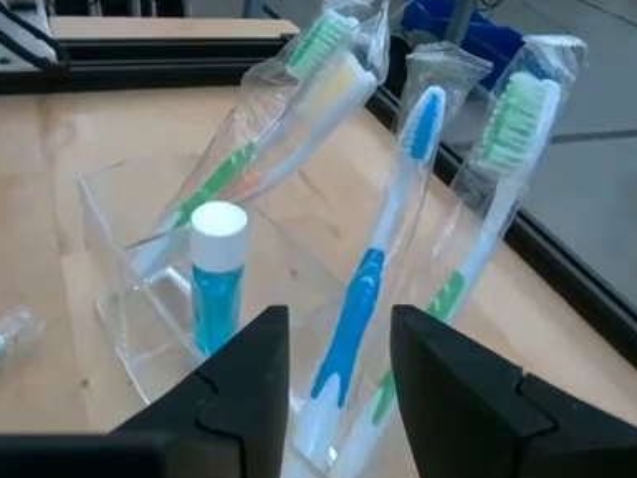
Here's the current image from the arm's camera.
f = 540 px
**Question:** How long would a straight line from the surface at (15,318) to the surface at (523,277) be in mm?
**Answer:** 318

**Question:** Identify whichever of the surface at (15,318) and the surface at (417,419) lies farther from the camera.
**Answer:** surface at (15,318)

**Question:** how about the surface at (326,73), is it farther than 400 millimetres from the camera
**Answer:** No.

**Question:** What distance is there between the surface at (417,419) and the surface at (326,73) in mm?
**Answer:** 135

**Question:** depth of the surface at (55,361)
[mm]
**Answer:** 253

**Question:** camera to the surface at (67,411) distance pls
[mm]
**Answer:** 235

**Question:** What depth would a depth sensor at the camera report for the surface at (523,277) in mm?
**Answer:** 379

